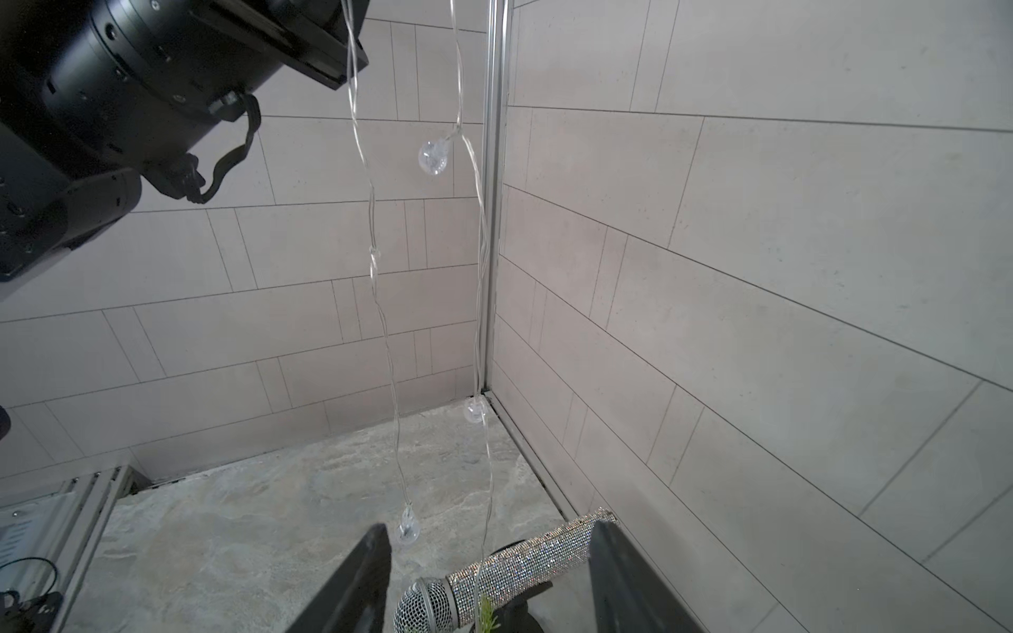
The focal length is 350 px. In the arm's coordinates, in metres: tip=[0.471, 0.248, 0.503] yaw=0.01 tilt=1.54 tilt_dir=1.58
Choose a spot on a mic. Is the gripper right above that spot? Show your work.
Mic: pixel (438, 601)
Going straight down, the gripper lands: below the image
Error right in the image ≈ -0.027 m
Error up in the image ≈ 0.099 m
Image right, in the arm's axes = (cos(yaw), sin(yaw)) = (cos(0.01), sin(0.01)) = (1.000, 0.010)
Image up, in the arm's axes = (-sin(yaw), cos(yaw)) = (-0.010, 1.000)
Move = error right × image right + error up × image up = -0.027 × (1.000, 0.010) + 0.099 × (-0.010, 1.000) = (-0.028, 0.099) m
Target = tip + move = (0.471, 0.248) + (-0.028, 0.099) = (0.443, 0.347) m
Distance to move = √((-0.028)² + 0.099²) = 0.103 m
Lined up (within 0.02 m)? 0.103 ≥ 0.02, so no
